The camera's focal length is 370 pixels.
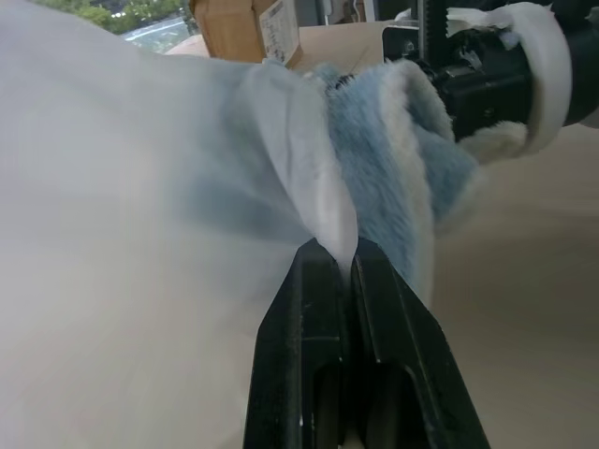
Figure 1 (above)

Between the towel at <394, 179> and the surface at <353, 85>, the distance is 0.031 meters.
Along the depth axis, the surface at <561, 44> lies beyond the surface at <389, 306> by 0.062 meters.
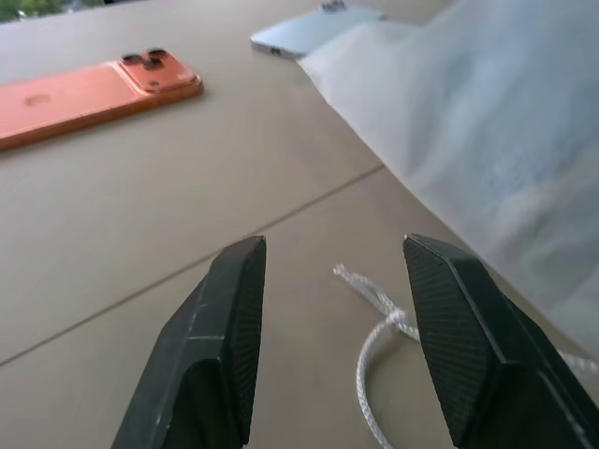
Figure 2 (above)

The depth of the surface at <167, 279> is 0.177 meters.
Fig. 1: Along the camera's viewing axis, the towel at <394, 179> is 0.096 meters out.
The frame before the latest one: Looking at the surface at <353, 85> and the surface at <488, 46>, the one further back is the surface at <488, 46>.
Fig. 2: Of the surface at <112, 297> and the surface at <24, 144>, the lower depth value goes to the surface at <112, 297>.
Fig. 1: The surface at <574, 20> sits 0.128 meters from the camera.
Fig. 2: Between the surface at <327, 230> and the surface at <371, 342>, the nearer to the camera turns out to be the surface at <371, 342>.
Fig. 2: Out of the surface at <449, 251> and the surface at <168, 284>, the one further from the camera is the surface at <168, 284>.
